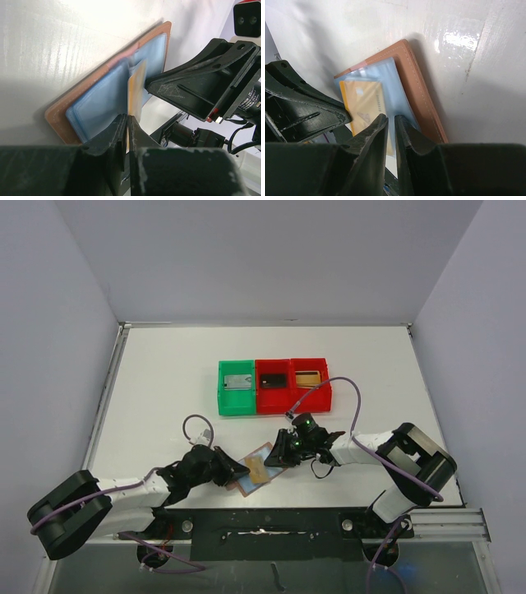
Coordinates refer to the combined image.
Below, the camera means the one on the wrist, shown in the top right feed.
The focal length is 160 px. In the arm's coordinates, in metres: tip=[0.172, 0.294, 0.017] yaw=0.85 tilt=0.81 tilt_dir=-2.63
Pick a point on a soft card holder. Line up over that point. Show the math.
Soft card holder: at (420, 90)
Spot straight below the gripper: (392, 116)
Offset right in the image: about 0.026 m
Offset up in the image: about 0.040 m
Image right, in the arm's axes = (cos(yaw), sin(yaw)) = (cos(0.85), sin(0.85)) = (0.660, 0.751)
Image up, in the arm's axes = (-sin(yaw), cos(yaw)) = (-0.751, 0.660)
Move = offset right * image right + offset up * image up = 0.026 * (0.660, 0.751) + 0.040 * (-0.751, 0.660) = (-0.013, 0.046) m
New position = tip + move = (0.172, 0.294) + (-0.013, 0.046) = (0.159, 0.340) m
Distance to move = sqrt((-0.013)^2 + 0.046^2) = 0.048 m
Lined up before the move (within 0.02 m)? 0.048 >= 0.02, so no
